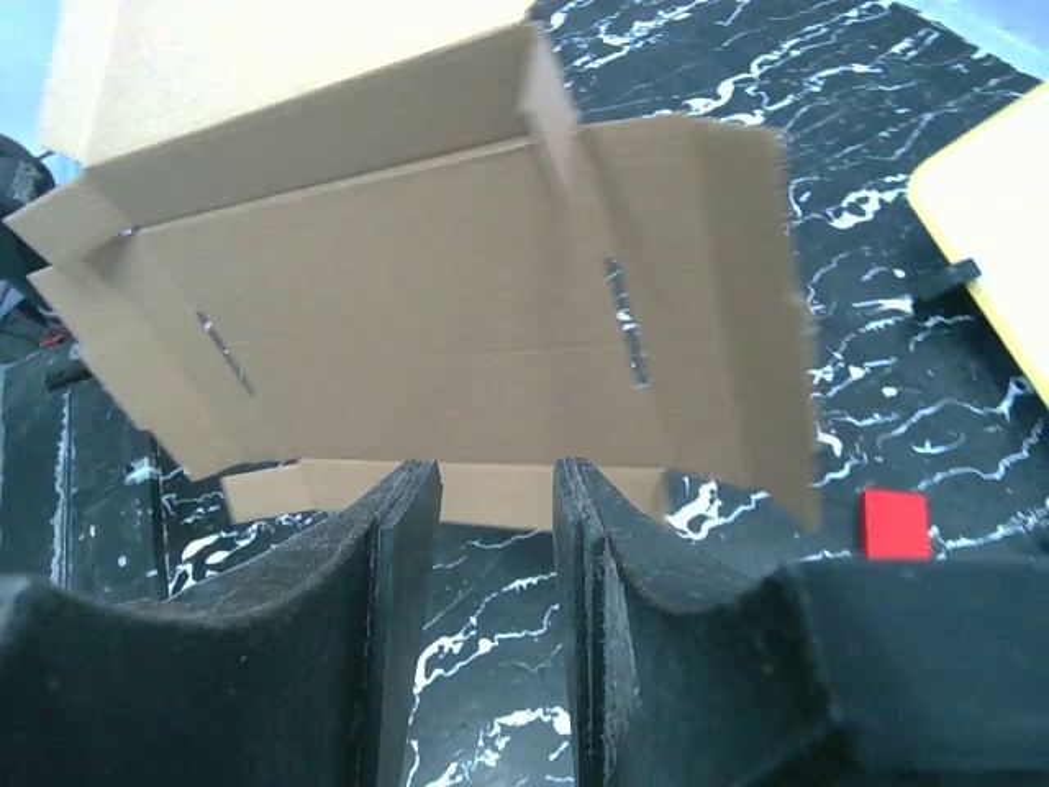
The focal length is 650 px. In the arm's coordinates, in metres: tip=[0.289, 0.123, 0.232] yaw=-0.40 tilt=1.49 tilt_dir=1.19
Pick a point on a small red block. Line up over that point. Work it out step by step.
Small red block: at (894, 517)
Going straight down, the gripper lands at: (595, 672)
Error right in the image ≈ 0.155 m
Error up in the image ≈ 0.059 m
Image right, in the arm's axes = (cos(yaw), sin(yaw)) = (cos(-0.40), sin(-0.40)) = (0.921, -0.389)
Image up, in the arm's axes = (-sin(yaw), cos(yaw)) = (0.389, 0.921)
Move = error right · image right + error up · image up = 0.155 · (0.921, -0.389) + 0.059 · (0.389, 0.921) = (0.166, -0.006) m
New position = tip + move = (0.289, 0.123) + (0.166, -0.006) = (0.455, 0.117) m
Distance to move = √(0.166² + (-0.006)²) = 0.166 m
Lined up before moving (within 0.02 m)? 0.166 ≥ 0.02, so no
